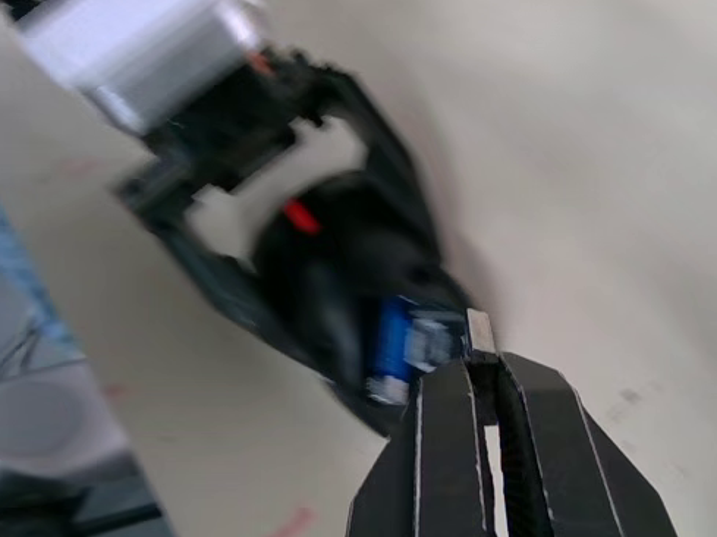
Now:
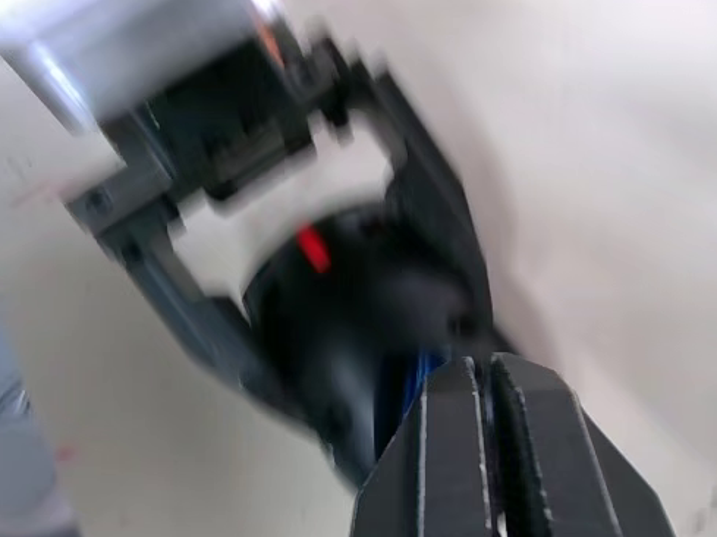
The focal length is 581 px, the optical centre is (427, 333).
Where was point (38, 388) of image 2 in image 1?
[81, 334]
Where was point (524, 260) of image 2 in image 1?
[483, 216]
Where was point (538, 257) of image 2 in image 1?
[495, 213]
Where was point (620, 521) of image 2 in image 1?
on the gripper
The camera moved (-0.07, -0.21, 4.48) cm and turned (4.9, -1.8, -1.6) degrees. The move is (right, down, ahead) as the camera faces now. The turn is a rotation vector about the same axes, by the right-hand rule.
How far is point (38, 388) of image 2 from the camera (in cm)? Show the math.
Match in image 1: (81, 334)
Lens distortion: small
Without the rotation = (81, 334) rotated by (-4.9, 1.8, 1.6) degrees = (104, 374)
Parallax in x = 104 − 38 = 66 px
Pixels from centre = 104 − 427 = -323 px
Depth = (focal length × move right − pixels from centre × move ahead) / parallax = (581 × (-0.07) − (-323) × 4.48) / 66 = (-40.67 − (-1447.04)) / 66 = 1406.37 / 66 = 21.3 cm
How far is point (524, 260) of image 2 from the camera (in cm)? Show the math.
Match in image 1: (483, 216)
Lens distortion: small
Without the rotation = (483, 216) rotated by (-4.9, 1.8, 1.6) degrees = (503, 268)
Parallax in x = 503 − 524 = -21 px
Pixels from centre = 503 − 427 = 76 px
Depth = (focal length × move right − pixels from centre × move ahead) / parallax = (581 × (-0.07) − 76 × 4.48) / (-21) = (-40.67 − 340.48) / (-21) = -381.15 / (-21) = 18.1 cm
